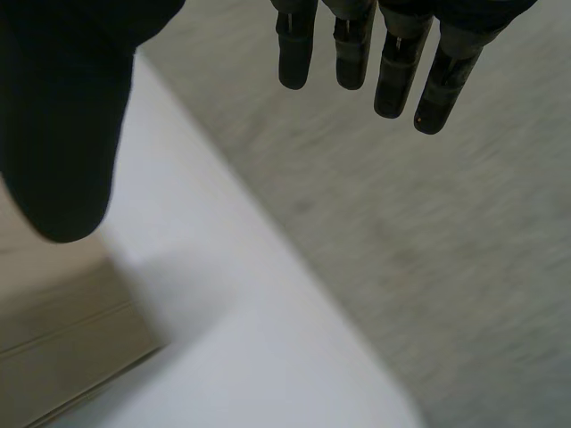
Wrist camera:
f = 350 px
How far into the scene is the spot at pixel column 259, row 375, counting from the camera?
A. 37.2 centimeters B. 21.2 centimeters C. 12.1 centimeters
A.
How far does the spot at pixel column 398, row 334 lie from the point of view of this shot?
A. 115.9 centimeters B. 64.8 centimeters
B.
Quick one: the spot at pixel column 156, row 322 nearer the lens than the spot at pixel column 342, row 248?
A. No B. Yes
B.
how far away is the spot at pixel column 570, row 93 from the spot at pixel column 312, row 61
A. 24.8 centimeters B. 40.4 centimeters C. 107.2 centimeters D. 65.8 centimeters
B.
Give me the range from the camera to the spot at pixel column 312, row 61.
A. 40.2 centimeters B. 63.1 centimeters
B.
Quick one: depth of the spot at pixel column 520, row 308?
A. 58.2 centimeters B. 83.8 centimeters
A.
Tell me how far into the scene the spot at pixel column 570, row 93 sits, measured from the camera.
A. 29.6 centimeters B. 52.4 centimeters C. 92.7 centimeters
B.
